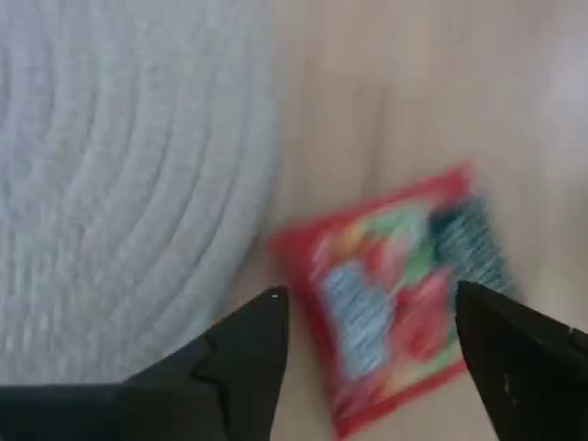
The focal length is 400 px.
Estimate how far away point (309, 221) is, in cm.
11.5
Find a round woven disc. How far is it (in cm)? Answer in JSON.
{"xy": [85, 184], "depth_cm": 9.7}
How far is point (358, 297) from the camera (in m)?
0.11
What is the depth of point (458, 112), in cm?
13.3
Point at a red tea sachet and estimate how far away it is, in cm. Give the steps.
Pixel: (403, 294)
Opposite edges: (367, 201), (435, 386)
Size in the image = √((435 - 367)² + (386 - 201)²) = 197 px
Physical size ≈ 6.1 cm
Depth = focal length · physical size / size in the image = 400 · 6.1 / 197 = 12.4 cm
